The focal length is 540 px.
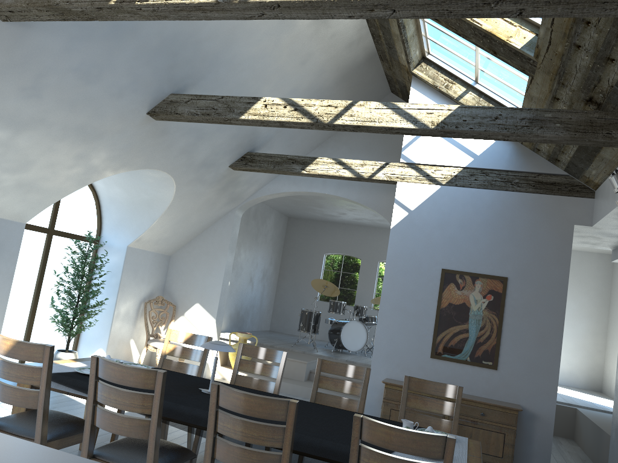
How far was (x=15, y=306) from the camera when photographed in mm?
6632

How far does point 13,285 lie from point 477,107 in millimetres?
5708

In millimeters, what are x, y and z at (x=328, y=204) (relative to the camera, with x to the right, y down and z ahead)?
(395, -558, 11120)

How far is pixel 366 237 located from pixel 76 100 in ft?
30.2

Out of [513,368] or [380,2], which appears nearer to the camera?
[380,2]

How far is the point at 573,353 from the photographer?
11512mm

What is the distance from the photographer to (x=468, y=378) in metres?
6.05

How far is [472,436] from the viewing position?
5.63 meters

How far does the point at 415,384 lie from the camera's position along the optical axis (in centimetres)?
434

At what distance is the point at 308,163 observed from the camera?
7.06 metres

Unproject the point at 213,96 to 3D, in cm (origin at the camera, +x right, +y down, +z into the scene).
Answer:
(-94, -134, 532)

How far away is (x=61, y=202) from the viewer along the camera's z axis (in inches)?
281

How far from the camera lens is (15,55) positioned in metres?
4.13

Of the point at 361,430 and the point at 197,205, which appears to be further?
the point at 197,205

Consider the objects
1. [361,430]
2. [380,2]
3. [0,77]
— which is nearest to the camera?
[361,430]

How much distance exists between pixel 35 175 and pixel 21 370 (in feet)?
9.58

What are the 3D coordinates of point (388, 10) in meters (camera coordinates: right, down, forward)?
(0.43, -1.19, 2.89)

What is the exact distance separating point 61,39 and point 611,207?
5.10 m

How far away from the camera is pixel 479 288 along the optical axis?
20.2ft

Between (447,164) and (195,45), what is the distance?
10.7ft

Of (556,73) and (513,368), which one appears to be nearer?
(556,73)

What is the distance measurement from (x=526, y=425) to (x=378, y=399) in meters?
1.63

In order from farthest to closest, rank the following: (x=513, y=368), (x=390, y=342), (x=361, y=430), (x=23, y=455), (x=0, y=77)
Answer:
1. (x=390, y=342)
2. (x=513, y=368)
3. (x=0, y=77)
4. (x=361, y=430)
5. (x=23, y=455)
